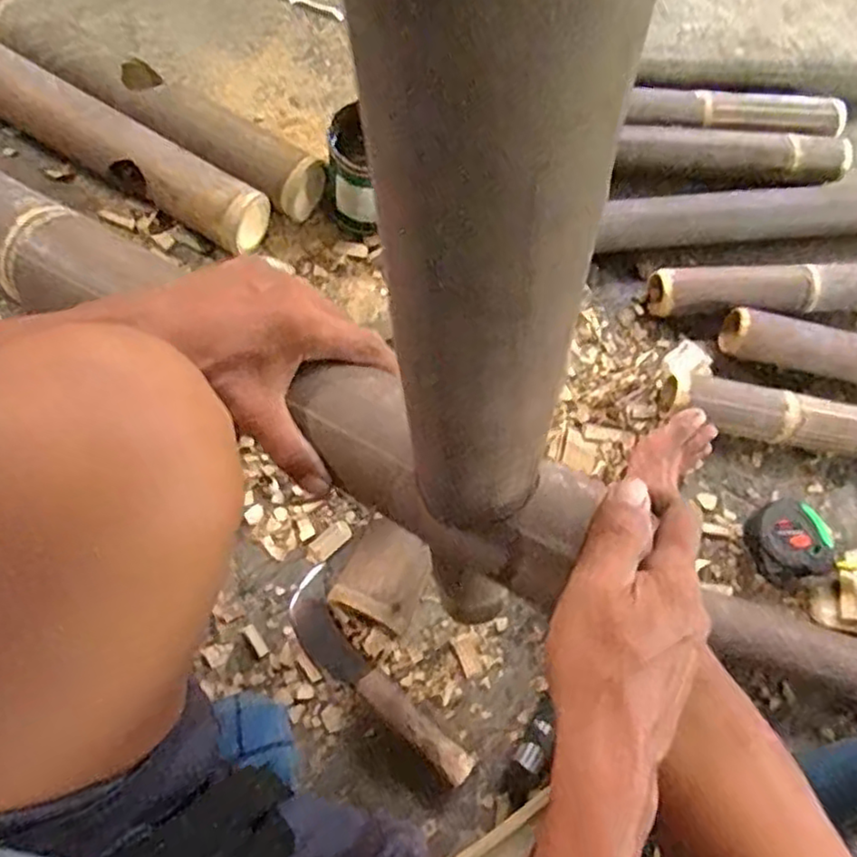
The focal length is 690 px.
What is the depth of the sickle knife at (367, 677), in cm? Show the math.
Opposite edges: (299, 583), (456, 787)
Actual size across the line of sight ≈ 25.6 cm
Size in the image = sqrt((456 - 299)^2 + (787 - 583)^2) = 257 px
Depth = focal length * actual size / size in the image = 690 * 25.6 / 257 = 68.7 cm
